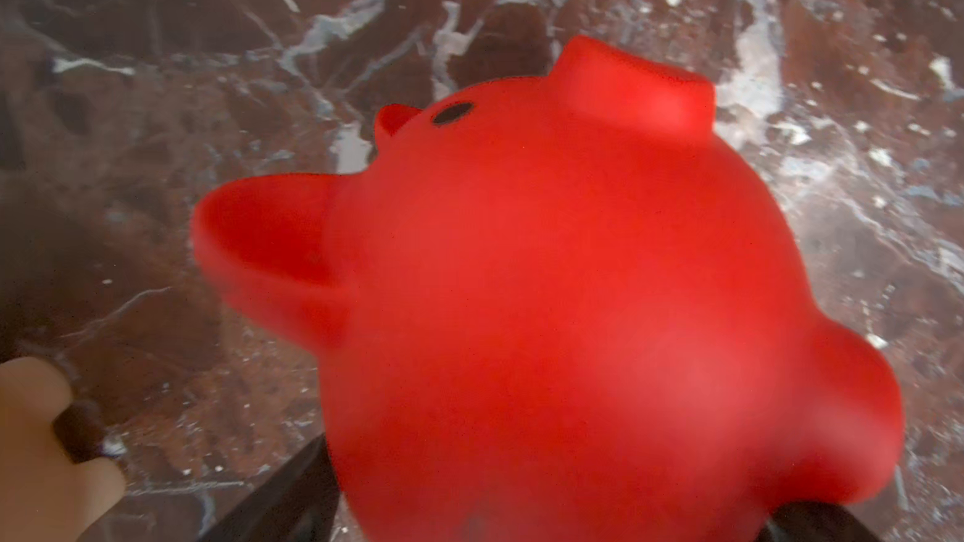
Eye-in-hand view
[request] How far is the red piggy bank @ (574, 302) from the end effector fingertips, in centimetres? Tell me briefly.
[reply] Right now, the red piggy bank @ (574, 302) is 5.8 centimetres from the gripper tips.
